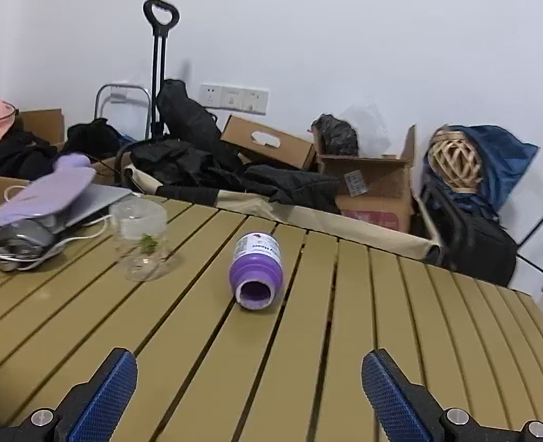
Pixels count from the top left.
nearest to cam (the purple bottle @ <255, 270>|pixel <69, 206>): purple bottle @ <255, 270>
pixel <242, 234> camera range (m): 0.547
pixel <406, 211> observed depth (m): 0.704
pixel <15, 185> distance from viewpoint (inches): 24.6
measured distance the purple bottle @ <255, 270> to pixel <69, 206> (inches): 14.7
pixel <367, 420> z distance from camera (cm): 23.5
